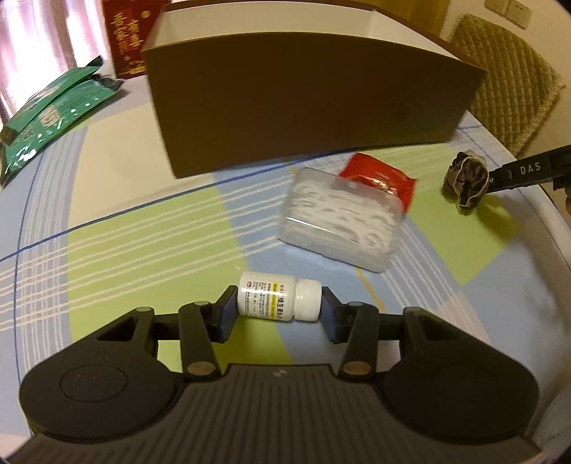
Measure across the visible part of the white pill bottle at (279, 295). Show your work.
True size ≈ 2.5 cm
Edge pixels: (276, 319), (282, 274)
Size in pixels = √((282 - 276)² + (319 - 274)²) = 45 px
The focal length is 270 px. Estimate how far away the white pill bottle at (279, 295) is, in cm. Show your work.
Depth = focal length × true size / size in pixels = 270 × 2.5 / 45 = 15.0 cm
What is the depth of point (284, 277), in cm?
14.5
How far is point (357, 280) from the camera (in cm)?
17.9
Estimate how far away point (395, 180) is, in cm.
20.8
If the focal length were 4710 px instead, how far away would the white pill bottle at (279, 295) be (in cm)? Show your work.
Depth = focal length × true size / size in pixels = 4710 × 2.5 / 45 = 261.7 cm
